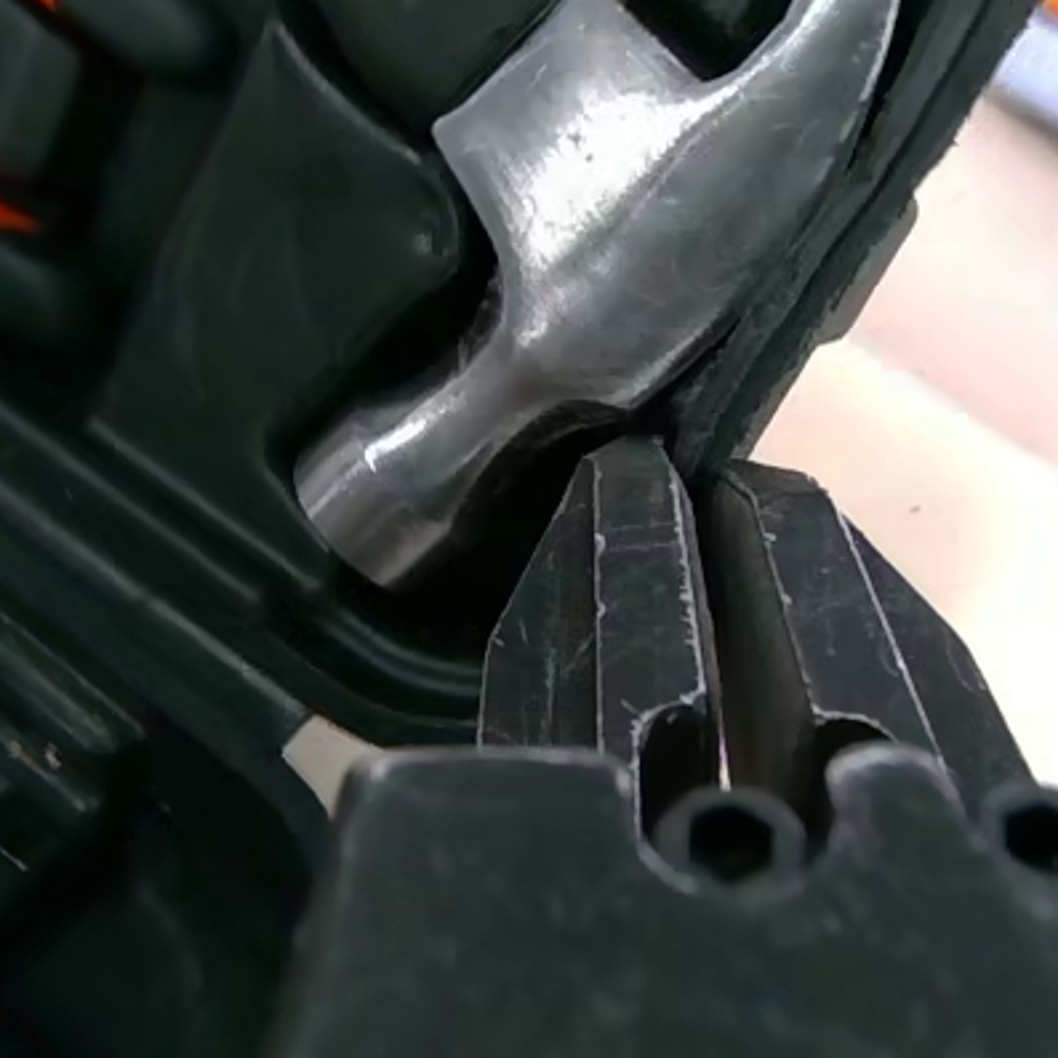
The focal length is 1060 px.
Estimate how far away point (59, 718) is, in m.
0.132
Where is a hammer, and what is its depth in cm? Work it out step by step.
Location: (630, 273)
Edges: (503, 65), (745, 298)
Size in pixels = √((745 - 503)² + (298 - 65)²) = 336 px
True size ≈ 3.4 cm
Distance from the camera = focal length × true size / size in pixels = 1060 × 3.4 / 336 = 10.7 cm
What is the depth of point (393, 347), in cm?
12.2
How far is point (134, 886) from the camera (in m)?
0.134
